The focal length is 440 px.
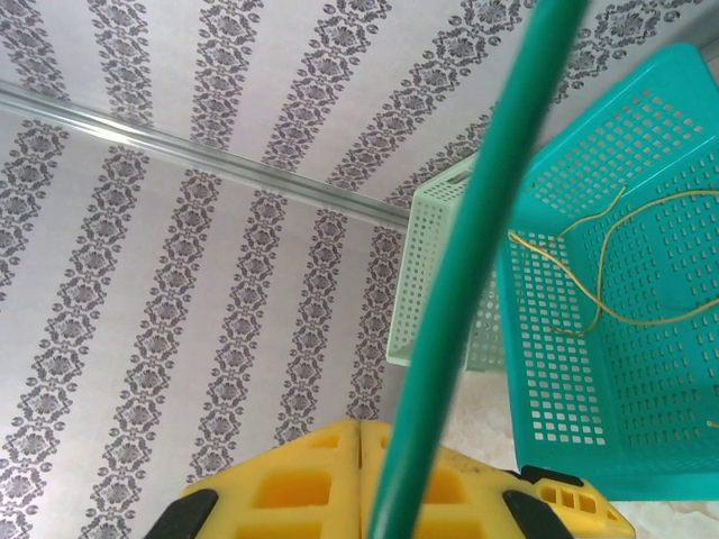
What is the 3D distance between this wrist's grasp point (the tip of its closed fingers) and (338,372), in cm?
80.3

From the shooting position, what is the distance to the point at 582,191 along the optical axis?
517mm

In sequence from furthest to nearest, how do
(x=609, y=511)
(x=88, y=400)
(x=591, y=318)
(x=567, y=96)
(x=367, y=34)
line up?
(x=88, y=400) > (x=567, y=96) > (x=367, y=34) > (x=591, y=318) > (x=609, y=511)

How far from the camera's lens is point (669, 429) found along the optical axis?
0.399m

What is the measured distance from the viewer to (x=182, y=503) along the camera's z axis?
60mm

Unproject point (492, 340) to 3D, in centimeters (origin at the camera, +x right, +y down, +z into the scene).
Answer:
(18.1, 9.1, 60.1)

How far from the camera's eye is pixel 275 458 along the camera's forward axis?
0.240 ft

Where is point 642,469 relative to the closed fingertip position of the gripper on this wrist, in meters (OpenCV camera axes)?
(0.225, 0.121, 0.256)

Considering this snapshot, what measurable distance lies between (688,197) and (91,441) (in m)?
0.869

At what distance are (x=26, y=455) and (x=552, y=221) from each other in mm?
829

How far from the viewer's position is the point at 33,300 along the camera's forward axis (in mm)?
707

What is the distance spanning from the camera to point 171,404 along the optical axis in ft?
2.468

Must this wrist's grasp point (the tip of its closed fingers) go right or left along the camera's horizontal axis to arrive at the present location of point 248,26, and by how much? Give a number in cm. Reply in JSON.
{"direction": "left", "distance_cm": 14.1}

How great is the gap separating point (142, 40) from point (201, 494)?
704mm

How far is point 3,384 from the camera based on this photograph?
0.670 metres

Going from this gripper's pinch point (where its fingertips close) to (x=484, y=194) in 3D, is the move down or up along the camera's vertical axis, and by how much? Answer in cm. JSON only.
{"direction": "up", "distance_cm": 4.4}

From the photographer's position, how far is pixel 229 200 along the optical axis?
86.6 centimetres

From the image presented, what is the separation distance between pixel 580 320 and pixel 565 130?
213 millimetres

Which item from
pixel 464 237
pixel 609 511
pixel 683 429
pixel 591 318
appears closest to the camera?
pixel 464 237

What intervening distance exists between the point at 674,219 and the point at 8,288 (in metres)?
0.919

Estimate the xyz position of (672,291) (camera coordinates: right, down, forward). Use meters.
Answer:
(0.305, 0.017, 0.427)

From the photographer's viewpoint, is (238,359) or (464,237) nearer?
(464,237)

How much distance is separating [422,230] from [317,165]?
24.0cm

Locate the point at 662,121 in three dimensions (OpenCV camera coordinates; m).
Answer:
(0.296, -0.149, 0.427)

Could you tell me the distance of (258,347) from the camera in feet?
2.725

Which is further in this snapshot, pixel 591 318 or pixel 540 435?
pixel 591 318
